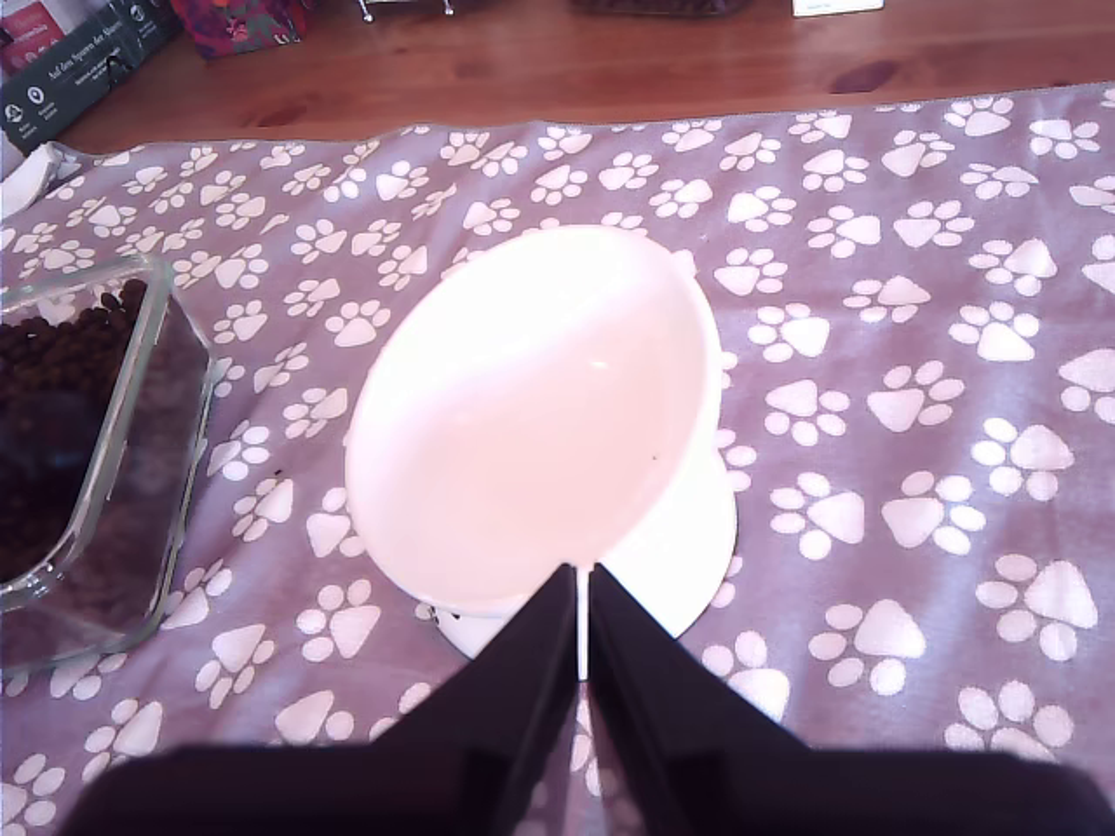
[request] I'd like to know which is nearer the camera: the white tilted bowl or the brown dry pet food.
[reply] The white tilted bowl, by the look of it.
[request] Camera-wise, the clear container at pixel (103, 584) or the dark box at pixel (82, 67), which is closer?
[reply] Closer: the clear container
